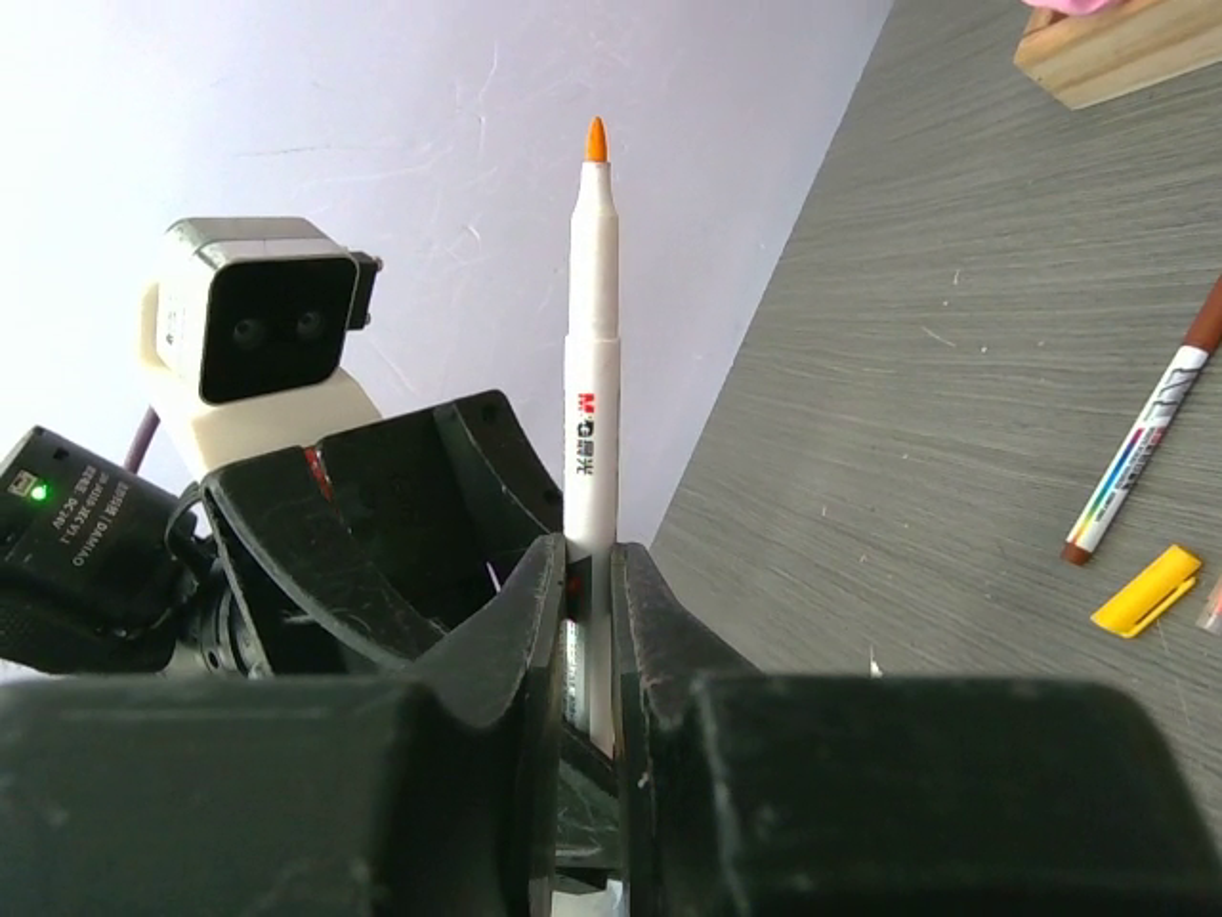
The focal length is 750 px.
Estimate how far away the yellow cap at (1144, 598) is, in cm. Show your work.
Real size ≈ 4.0 cm
Opposite edges: (1109, 630), (1194, 556)
Size in the image = √((1194 - 1109)² + (630 - 556)²) = 113 px
Distance = focal length × real size / size in the image = 750 × 4.0 / 113 = 26.5 cm
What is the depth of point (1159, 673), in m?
0.28
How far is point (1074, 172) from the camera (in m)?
0.41
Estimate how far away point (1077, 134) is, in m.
0.41
